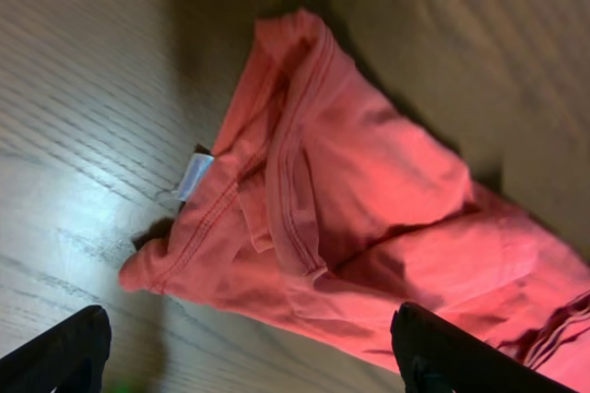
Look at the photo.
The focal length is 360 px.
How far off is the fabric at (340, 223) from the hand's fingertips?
15.5cm
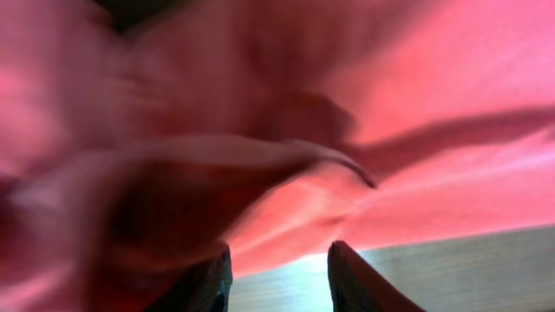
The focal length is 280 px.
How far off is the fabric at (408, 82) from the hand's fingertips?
9.8cm
